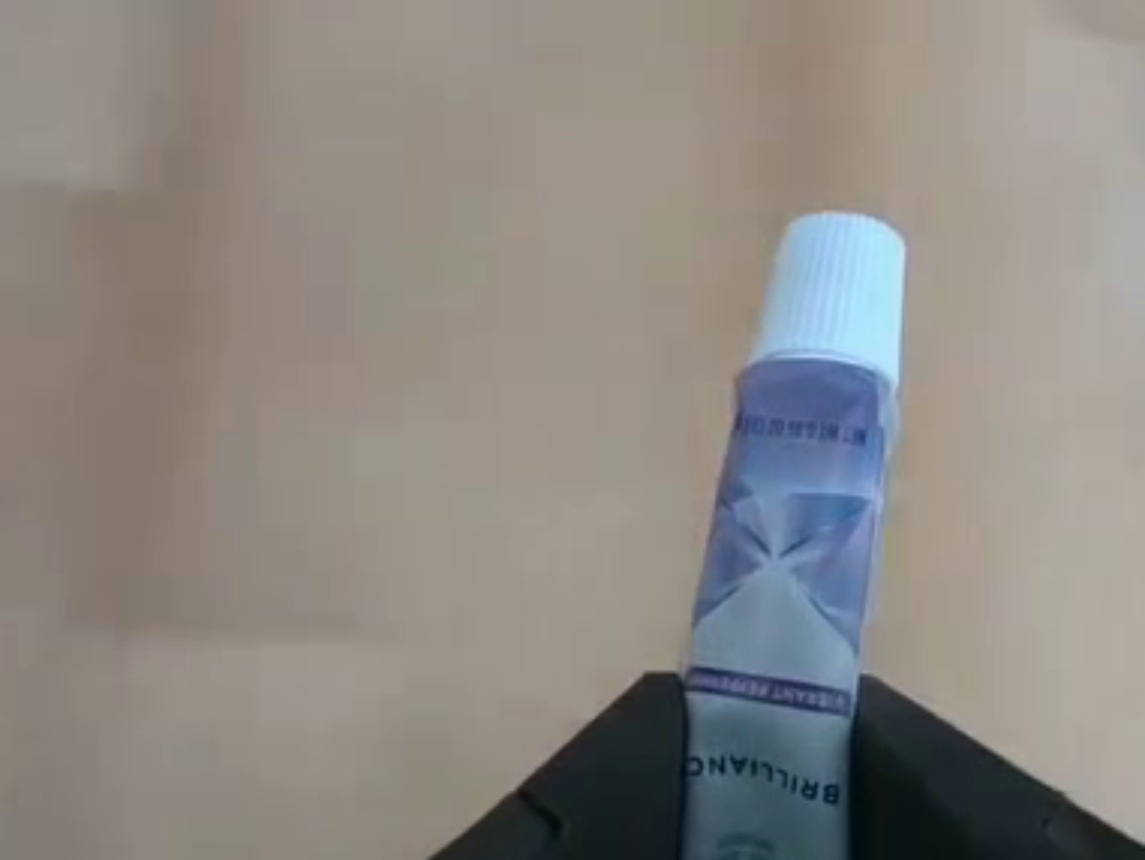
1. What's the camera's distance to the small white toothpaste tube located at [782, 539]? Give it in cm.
Around 9.5 centimetres
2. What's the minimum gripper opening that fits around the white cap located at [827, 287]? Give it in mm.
Around 15 millimetres
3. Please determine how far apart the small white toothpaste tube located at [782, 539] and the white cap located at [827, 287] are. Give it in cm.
Around 3.0 centimetres
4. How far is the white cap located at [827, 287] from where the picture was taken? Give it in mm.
Around 105 millimetres
